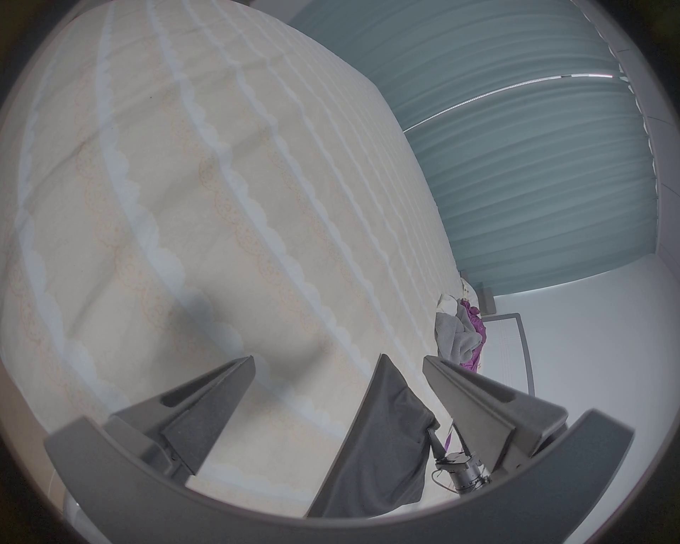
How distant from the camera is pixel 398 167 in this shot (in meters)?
0.518

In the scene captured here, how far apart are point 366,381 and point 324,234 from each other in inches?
6.96

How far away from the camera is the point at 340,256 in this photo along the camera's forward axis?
0.206 meters

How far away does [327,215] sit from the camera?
202 mm

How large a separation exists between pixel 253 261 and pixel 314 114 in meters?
0.251

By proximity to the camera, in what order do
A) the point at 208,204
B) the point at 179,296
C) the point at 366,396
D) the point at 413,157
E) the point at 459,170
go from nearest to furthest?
the point at 179,296
the point at 208,204
the point at 366,396
the point at 413,157
the point at 459,170

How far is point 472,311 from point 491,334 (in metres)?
1.001

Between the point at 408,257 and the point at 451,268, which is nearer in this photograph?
the point at 408,257

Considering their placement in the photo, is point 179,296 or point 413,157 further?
point 413,157

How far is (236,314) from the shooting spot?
0.112 meters

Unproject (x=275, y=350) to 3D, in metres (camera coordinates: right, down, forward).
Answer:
(-0.048, 0.058, 0.127)

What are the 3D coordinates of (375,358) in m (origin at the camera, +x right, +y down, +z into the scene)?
(0.046, 0.111, 0.220)

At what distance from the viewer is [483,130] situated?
86.7cm

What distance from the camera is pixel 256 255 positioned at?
0.431 ft

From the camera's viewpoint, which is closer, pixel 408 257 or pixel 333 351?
pixel 333 351

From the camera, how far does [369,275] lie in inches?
9.63

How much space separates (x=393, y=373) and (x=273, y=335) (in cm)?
18.0

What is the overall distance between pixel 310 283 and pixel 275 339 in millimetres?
59

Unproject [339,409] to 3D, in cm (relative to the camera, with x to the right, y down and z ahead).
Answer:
(0.0, 13.9, 16.0)

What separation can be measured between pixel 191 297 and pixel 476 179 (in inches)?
65.21

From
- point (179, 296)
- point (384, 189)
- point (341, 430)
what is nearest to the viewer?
point (179, 296)

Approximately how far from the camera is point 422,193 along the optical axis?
75.6 centimetres

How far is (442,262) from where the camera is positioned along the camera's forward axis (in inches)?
28.56
